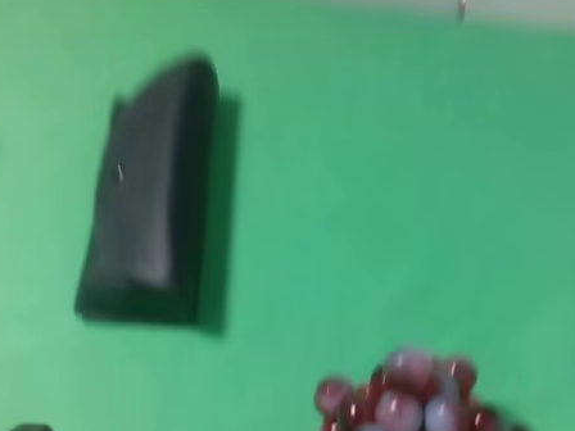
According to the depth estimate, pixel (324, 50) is 53.8 cm from the camera.
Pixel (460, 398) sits 30.9 cm from the camera.
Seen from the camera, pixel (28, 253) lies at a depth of 47.1 cm.
